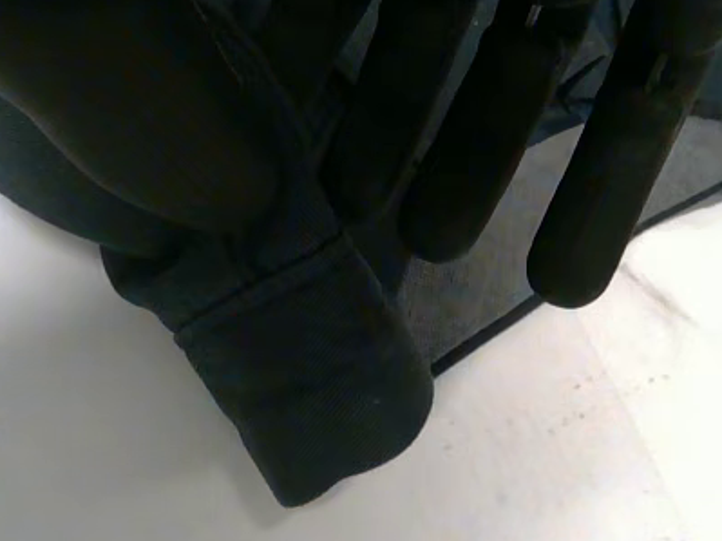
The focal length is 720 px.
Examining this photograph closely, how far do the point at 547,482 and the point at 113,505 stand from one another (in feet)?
0.351

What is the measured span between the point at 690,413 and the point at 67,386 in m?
0.180

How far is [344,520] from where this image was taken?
152 millimetres

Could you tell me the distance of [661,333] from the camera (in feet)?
0.755

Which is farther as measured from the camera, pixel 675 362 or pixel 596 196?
pixel 675 362

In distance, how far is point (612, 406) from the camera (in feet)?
0.671

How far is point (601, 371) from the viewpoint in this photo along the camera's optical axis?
209mm

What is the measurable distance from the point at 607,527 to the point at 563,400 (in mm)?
34

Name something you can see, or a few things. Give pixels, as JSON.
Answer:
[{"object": "dark shorts", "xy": [297, 342]}]

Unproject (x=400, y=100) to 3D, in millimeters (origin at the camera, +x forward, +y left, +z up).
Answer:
(129, -7, 31)

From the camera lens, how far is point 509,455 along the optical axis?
18.0 cm

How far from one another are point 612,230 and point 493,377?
0.076m

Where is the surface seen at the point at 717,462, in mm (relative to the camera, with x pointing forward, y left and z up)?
(217, -108, -58)

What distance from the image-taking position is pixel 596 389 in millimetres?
204

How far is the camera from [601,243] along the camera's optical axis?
0.121 meters

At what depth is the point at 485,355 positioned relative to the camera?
0.190 meters

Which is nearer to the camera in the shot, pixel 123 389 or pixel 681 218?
pixel 123 389

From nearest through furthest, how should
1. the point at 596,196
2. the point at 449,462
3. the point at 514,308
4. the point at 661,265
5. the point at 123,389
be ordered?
1. the point at 596,196
2. the point at 123,389
3. the point at 449,462
4. the point at 514,308
5. the point at 661,265
